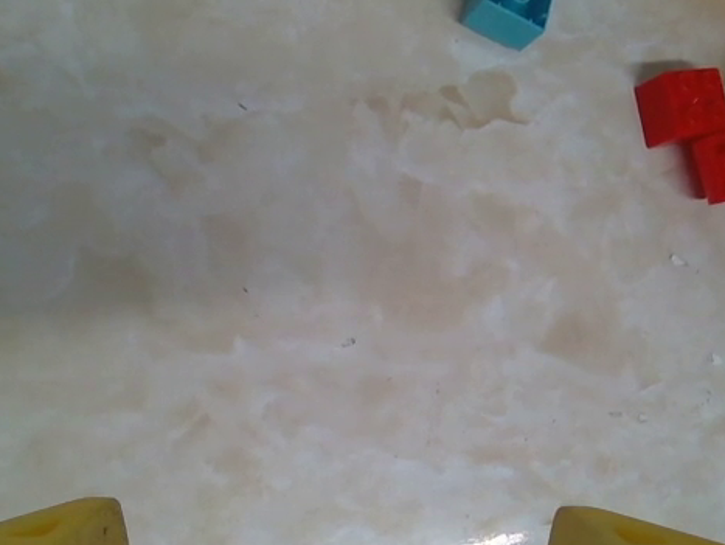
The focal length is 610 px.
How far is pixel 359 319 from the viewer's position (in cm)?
25.0

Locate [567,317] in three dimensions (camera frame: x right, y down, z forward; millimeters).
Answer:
(94, 21, 286)

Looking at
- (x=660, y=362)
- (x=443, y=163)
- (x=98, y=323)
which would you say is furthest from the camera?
(x=660, y=362)

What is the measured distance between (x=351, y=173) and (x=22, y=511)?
0.177 m

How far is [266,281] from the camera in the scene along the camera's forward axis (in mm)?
239

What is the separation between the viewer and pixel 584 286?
0.291m

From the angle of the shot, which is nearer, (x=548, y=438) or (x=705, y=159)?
(x=548, y=438)

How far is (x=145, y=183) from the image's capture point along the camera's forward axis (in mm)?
228

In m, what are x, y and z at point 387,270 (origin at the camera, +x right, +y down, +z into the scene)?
(0.010, 0.000, 0.257)

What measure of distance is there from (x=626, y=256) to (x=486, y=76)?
10.9 cm

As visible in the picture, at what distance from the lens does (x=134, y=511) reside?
0.211m

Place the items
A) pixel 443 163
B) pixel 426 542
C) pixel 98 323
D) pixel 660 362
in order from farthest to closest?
pixel 660 362 → pixel 443 163 → pixel 426 542 → pixel 98 323

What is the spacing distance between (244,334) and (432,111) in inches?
5.05

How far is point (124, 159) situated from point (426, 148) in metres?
0.125

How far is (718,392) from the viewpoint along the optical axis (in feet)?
1.023

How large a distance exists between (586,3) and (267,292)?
216mm

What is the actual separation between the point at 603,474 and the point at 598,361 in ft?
0.172

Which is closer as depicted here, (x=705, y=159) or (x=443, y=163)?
(x=443, y=163)

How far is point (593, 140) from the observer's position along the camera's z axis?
0.304 meters

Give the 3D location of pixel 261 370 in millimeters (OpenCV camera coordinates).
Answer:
(-39, 38, 234)

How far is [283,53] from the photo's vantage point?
25.4cm

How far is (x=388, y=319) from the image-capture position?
0.255 m

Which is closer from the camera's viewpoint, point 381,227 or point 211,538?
point 211,538
